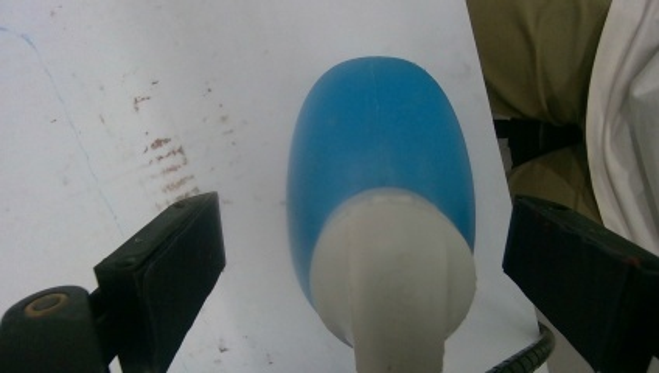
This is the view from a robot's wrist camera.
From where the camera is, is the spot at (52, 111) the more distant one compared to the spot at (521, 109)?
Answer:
no
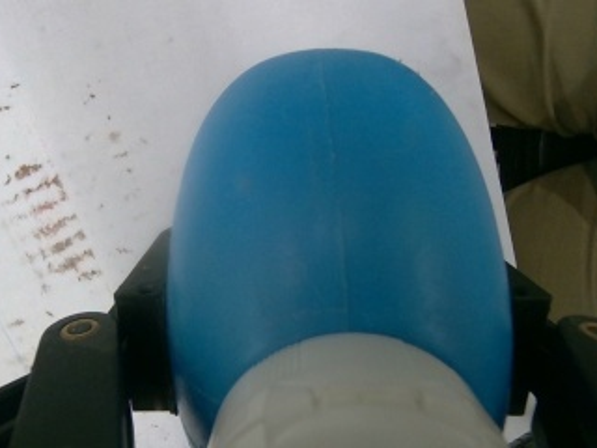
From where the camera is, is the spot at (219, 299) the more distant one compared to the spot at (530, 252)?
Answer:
no
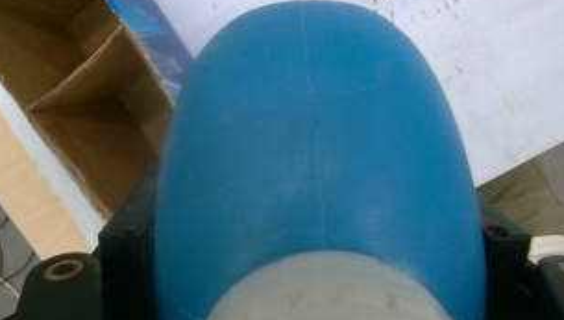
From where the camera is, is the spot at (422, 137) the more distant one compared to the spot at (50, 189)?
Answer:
no
